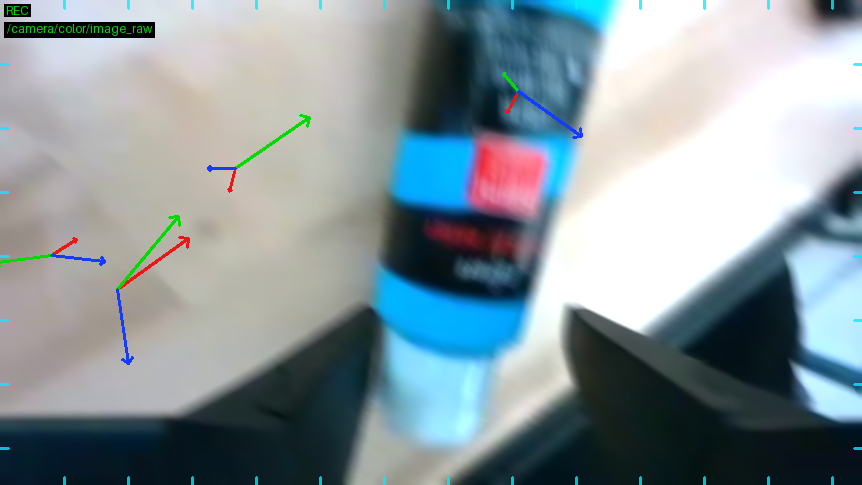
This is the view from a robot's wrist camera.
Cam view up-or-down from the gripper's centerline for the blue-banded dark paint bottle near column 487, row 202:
up
